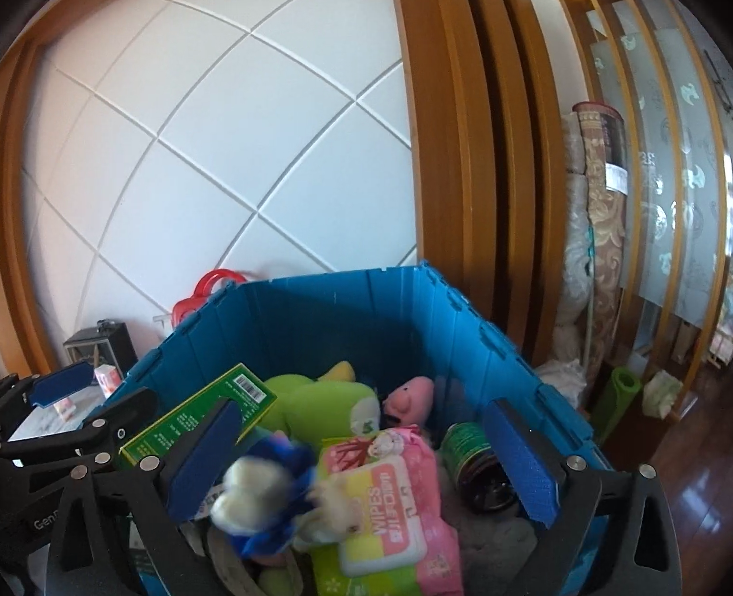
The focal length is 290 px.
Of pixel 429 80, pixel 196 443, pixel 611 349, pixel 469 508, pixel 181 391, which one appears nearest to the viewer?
pixel 196 443

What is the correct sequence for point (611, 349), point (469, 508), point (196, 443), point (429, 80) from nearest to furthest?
point (196, 443) → point (469, 508) → point (429, 80) → point (611, 349)

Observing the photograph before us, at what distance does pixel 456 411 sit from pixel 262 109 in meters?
0.85

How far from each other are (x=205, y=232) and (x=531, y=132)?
0.98 m

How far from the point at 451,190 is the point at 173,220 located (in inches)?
30.94

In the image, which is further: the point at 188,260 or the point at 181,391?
the point at 188,260

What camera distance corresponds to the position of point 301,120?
2.287 feet

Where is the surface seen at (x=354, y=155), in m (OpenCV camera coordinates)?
(-0.032, -0.399, 0.754)

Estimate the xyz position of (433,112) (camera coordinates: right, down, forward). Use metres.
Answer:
(0.172, -0.483, 0.640)

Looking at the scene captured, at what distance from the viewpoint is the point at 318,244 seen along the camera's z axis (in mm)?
816

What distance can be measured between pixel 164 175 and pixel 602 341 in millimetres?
1601

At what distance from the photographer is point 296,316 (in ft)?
1.97

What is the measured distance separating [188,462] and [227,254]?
0.81 meters

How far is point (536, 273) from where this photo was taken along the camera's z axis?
821 mm

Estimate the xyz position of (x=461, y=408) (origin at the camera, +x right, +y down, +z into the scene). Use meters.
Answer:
(0.118, 0.135, 0.333)

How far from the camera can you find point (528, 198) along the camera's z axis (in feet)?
2.35

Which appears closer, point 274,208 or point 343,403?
point 343,403

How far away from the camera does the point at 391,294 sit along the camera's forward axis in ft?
1.97

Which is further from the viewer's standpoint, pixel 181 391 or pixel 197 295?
pixel 197 295

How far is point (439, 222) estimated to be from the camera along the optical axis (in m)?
0.74

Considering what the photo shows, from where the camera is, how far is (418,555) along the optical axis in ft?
0.42

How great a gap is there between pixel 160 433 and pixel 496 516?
0.25m

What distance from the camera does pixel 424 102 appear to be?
62.8 centimetres
